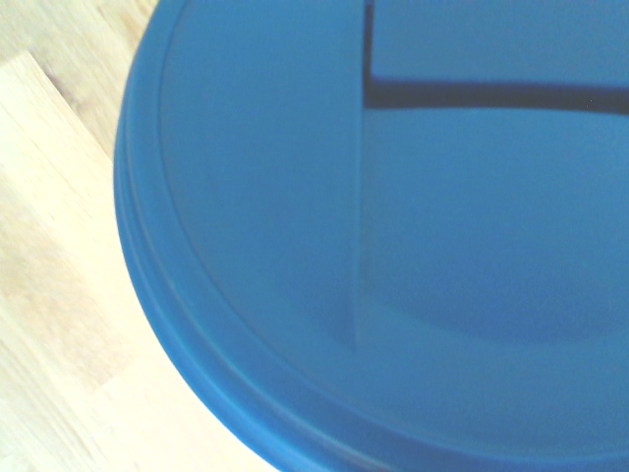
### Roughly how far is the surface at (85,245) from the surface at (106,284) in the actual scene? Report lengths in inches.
1.1 inches

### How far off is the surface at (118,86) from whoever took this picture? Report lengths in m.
0.387 metres

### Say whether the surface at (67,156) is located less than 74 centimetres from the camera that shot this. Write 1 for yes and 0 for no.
1

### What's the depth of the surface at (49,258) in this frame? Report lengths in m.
0.383 metres

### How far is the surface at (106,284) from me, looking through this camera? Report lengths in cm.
38.9 centimetres

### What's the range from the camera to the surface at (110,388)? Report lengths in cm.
39.2 centimetres

